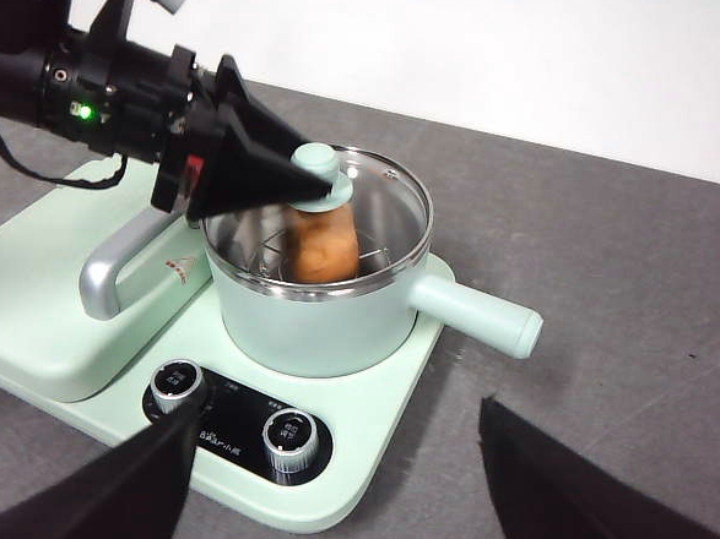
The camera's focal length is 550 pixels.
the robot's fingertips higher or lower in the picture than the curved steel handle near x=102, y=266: lower
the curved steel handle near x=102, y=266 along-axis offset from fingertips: 241 mm
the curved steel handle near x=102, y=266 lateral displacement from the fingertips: left: 155 mm
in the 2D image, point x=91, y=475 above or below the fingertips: below
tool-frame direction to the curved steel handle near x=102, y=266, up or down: down
